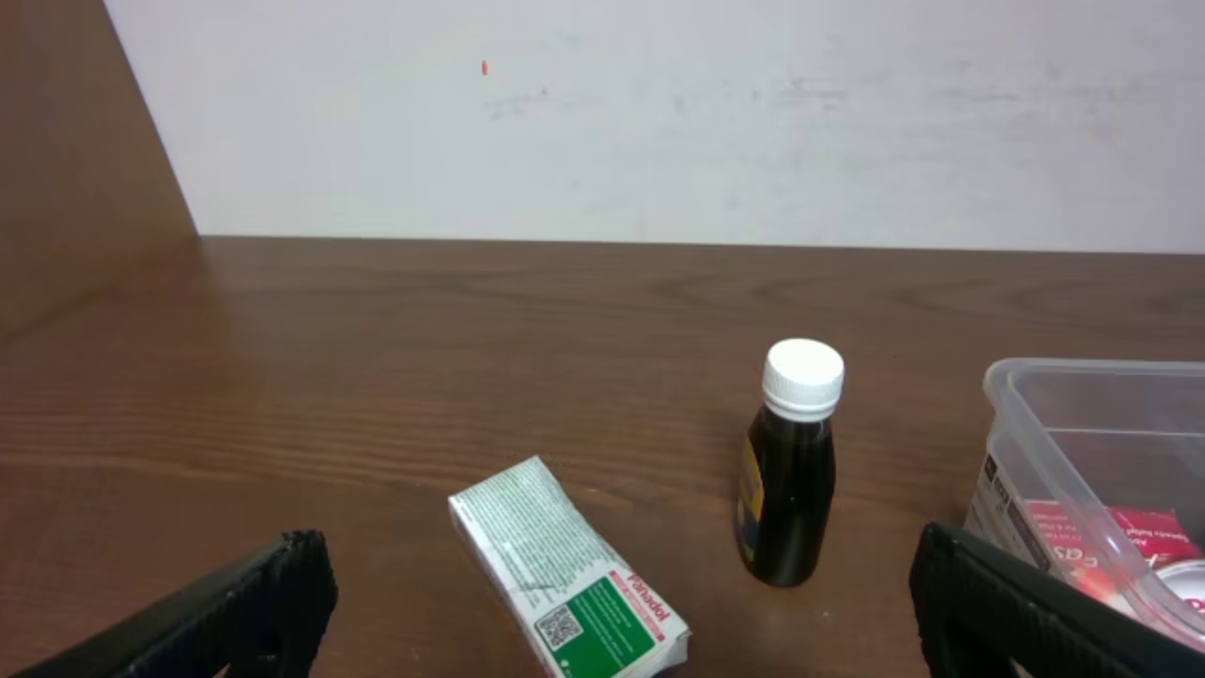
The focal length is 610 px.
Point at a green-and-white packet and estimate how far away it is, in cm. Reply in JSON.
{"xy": [563, 594], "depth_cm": 24.1}
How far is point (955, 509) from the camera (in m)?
0.310
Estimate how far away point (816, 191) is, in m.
0.559
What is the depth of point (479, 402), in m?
0.400
